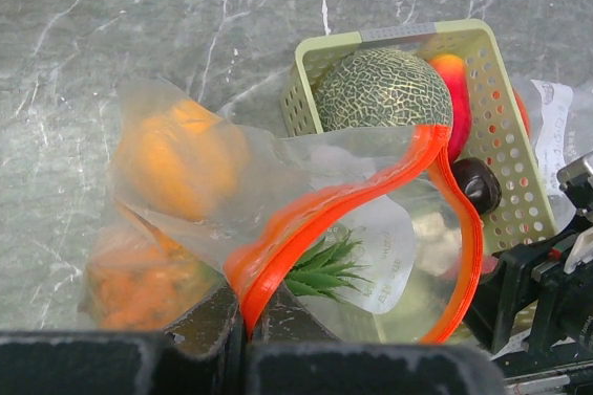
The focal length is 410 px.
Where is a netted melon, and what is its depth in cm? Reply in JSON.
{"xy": [380, 87], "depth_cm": 30.5}
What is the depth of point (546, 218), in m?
0.376
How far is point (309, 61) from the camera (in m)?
0.336
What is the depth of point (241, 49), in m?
0.404
